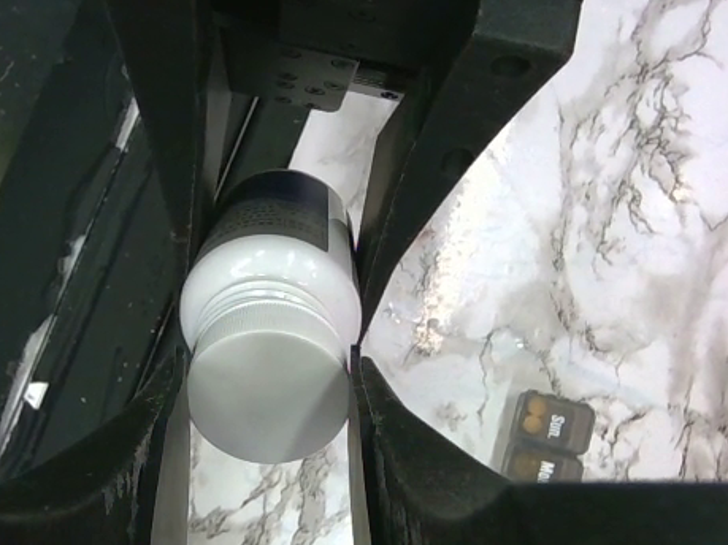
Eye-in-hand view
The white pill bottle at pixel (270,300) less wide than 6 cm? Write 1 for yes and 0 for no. 1
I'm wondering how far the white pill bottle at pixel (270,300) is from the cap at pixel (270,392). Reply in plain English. Just about 2.1 cm.
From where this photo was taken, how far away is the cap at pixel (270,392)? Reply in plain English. That's 14.3 cm.
